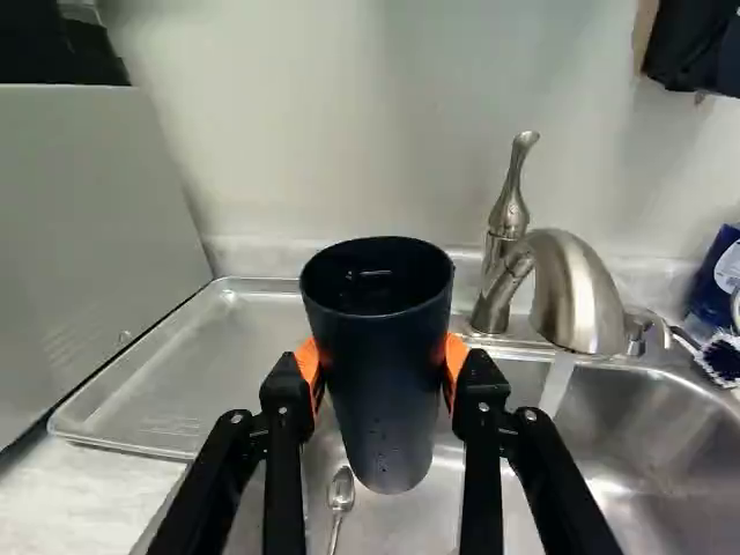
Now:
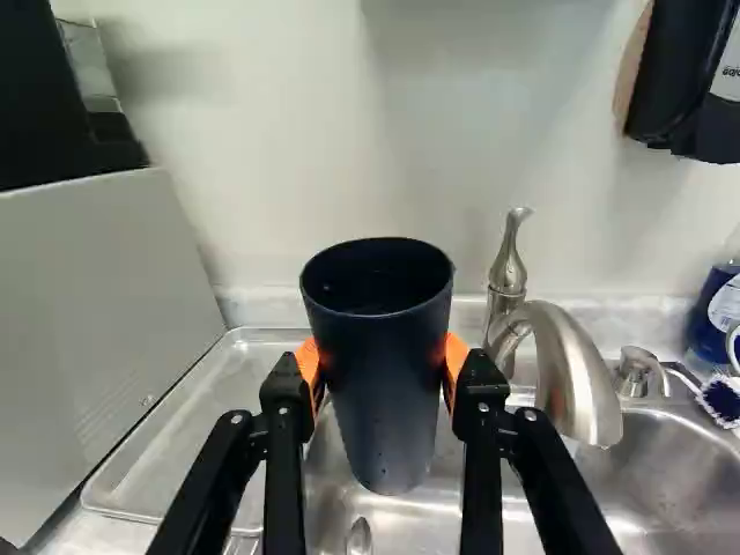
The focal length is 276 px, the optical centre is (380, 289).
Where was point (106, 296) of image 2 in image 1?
[78, 217]
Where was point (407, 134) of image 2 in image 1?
[409, 62]
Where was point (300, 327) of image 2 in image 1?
[291, 279]
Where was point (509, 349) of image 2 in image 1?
[504, 298]
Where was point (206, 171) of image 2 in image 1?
[191, 101]
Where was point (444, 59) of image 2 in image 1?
out of view
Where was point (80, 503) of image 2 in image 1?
[46, 431]
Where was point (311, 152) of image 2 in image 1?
[304, 80]
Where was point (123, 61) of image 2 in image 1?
out of view
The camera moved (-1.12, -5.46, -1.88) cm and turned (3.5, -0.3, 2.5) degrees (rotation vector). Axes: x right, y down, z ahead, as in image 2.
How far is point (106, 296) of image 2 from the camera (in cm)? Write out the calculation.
Same point in image 1: (78, 217)
Lens distortion: too large to triangulate
Depth by eye ≈ 31.7 cm
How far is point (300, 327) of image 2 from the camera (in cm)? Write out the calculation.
Same point in image 1: (291, 279)
Lens distortion: small
Without the rotation = (291, 279) rotated by (-3.5, 0.3, -2.5) degrees = (293, 300)
Shift in y = 300 - 327 = -27 px
Pixels from centre = 300 - 289 = 11 px
Depth = (focal length * move down - pixels from centre * move ahead) / shift = (276 * (-5.46) - 11 * (-1.88)) / (-27) = (-1506.96 - (-20.68)) / (-27) = -1486.28 / (-27) = 55.0 cm
